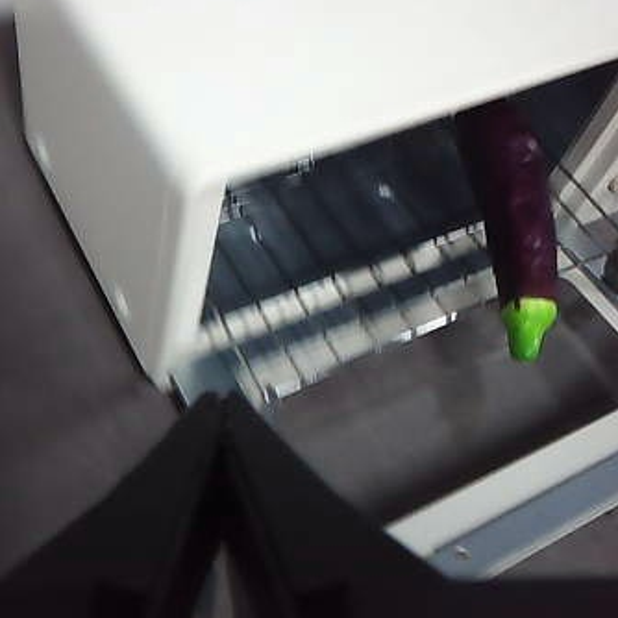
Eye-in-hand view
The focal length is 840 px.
What's the horizontal offset of the eggplant at column 504, row 158 from the tool tip in this view? Report lengths in millimetres. A rough figure will do. Reply in plain English.
About 155 mm to the right.
Ignoring left-right and up-down, how far ahead of the fingers along the gripper's axis is the eggplant at column 504, row 158? Report lengths in millimetres. A rough figure will do. Reply in plain English.
344 mm ahead.
